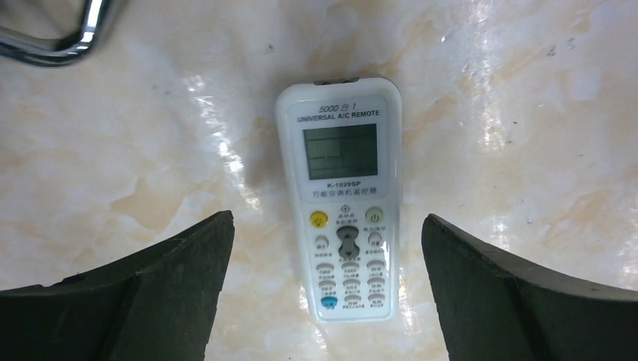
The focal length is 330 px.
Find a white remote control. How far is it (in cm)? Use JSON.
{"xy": [338, 114], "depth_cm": 12.5}
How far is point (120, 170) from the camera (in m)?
0.163
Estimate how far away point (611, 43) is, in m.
0.131
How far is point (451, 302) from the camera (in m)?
0.113
